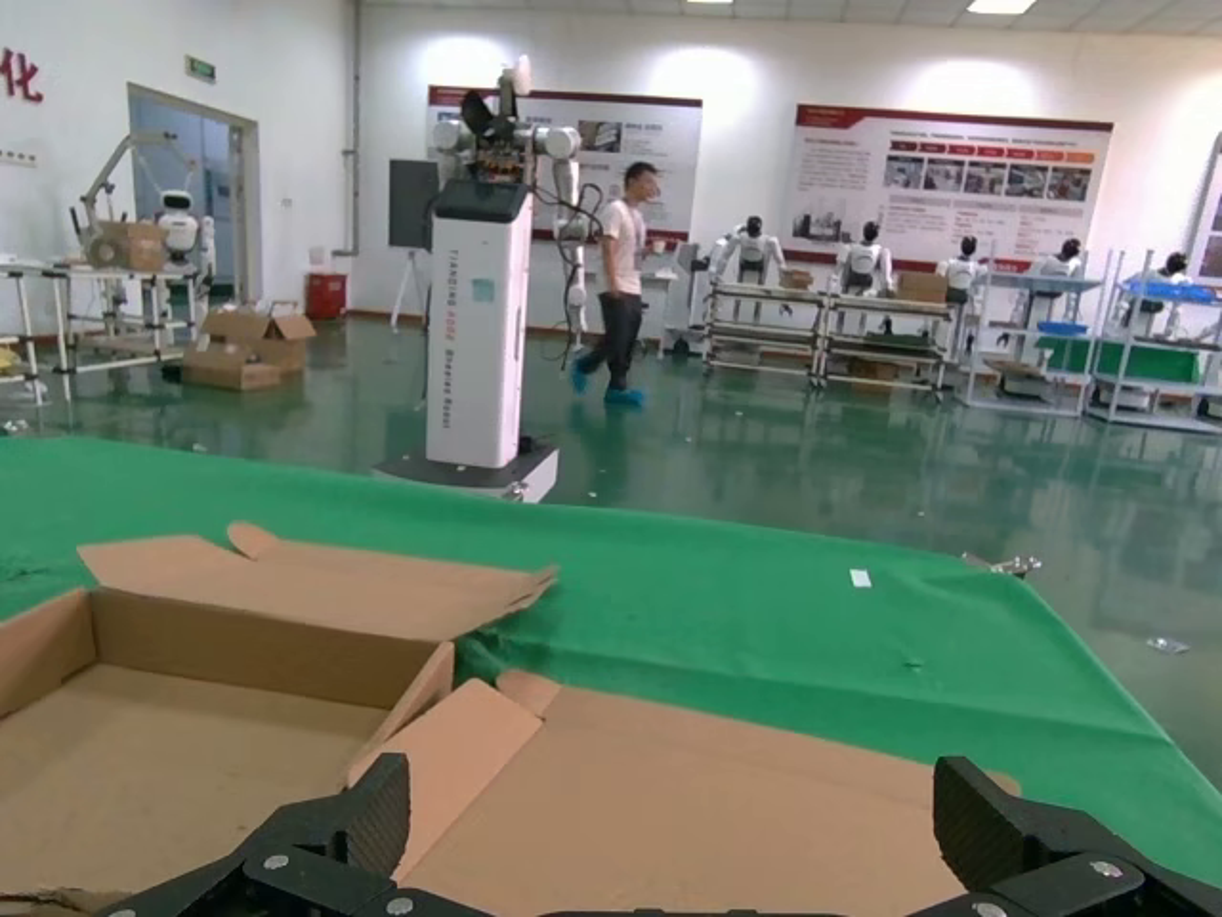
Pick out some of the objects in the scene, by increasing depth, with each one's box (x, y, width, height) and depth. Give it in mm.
1. brown cardboard box: [380, 672, 582, 245], 369 mm
2. brown cardboard box: [0, 523, 554, 369], 431 mm
3. open cardboard box: [0, 525, 962, 392], 437 mm
4. white humanoid robot: [376, 57, 216, 445], 2593 mm
5. brown cardboard box: [86, 222, 80, 51], 4227 mm
6. white humanoid robot: [1111, 252, 80, 86], 5257 mm
7. green exit sign: [185, 55, 31, 29], 5378 mm
8. white humanoid robot: [926, 235, 61, 124], 5934 mm
9. brown cardboard box: [897, 271, 50, 35], 6087 mm
10. wall poster: [783, 105, 330, 164], 6189 mm
11. white humanoid robot: [832, 222, 63, 112], 6196 mm
12. white humanoid robot: [710, 216, 77, 105], 6206 mm
13. brown cardboard box: [779, 269, 34, 21], 6226 mm
14. metal workbench: [703, 283, 122, 105], 6237 mm
15. wall poster: [428, 86, 275, 155], 6487 mm
16. black tripod screen: [390, 160, 49, 90], 6653 mm
17. red box: [306, 273, 42, 48], 6706 mm

